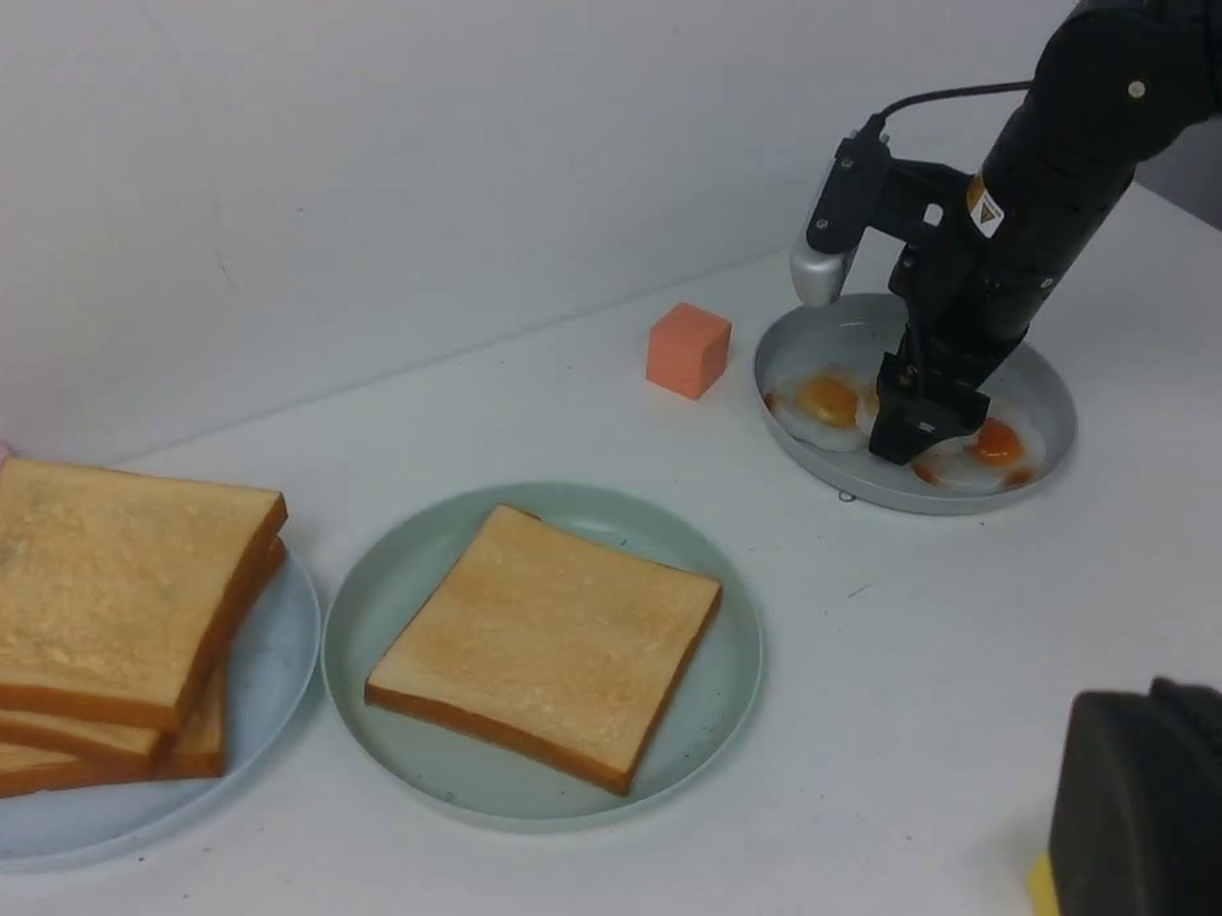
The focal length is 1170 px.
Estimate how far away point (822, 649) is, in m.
0.546
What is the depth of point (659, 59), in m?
0.637
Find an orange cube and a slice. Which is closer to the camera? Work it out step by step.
Orange cube: pixel (689, 334), depth ≈ 66.0 cm
Slice: pixel (539, 656), depth ≈ 49.8 cm
Comparison: 49.8 < 66.0
Closer to the camera: slice
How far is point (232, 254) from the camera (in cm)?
55.7
